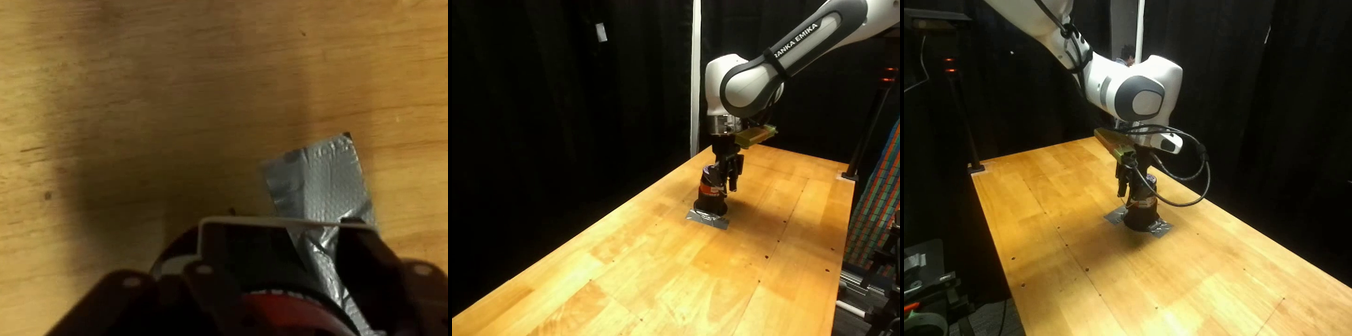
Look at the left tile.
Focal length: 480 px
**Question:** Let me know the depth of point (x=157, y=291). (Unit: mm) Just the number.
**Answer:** 120

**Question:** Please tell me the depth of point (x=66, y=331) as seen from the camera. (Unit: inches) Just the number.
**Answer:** 3.8

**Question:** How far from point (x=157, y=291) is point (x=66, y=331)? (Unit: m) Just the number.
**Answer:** 0.028

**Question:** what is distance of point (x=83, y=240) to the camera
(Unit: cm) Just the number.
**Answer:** 24.2

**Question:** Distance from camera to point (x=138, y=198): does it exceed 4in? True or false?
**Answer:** True.

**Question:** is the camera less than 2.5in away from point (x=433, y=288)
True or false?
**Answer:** False.

